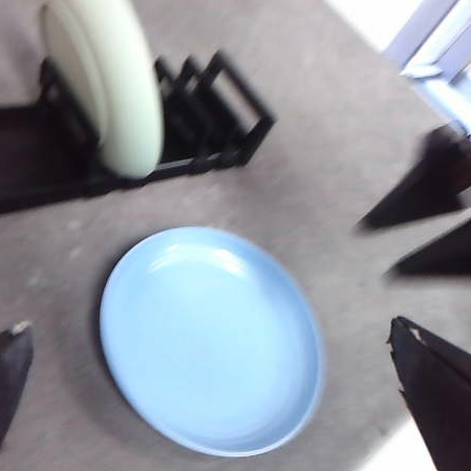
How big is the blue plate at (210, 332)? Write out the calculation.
True span: about 19.6 cm
Edges: (140, 242), (283, 442)
Span in the image = sqrt((283 - 140)^2 + (442 - 242)^2) = 246 px
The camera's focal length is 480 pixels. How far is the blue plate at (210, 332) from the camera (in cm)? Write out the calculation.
Distance from the camera = focal length * true span / span in the image = 480 * 19.6 / 246 = 38.2 cm
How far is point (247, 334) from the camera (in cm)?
43.2
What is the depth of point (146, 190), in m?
0.497
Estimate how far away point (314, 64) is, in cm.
83.5
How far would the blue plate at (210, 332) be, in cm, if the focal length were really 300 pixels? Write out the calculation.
Distance from the camera = focal length * true span / span in the image = 300 * 19.6 / 246 = 23.9 cm
